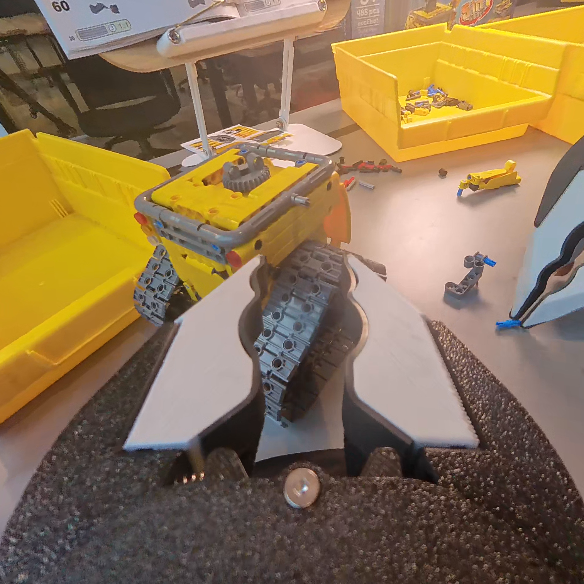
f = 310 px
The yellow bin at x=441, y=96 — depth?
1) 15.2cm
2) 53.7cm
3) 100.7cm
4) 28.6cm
2)

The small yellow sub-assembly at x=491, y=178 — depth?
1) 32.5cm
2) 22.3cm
1)

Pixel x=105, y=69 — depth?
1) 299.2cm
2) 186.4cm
2)

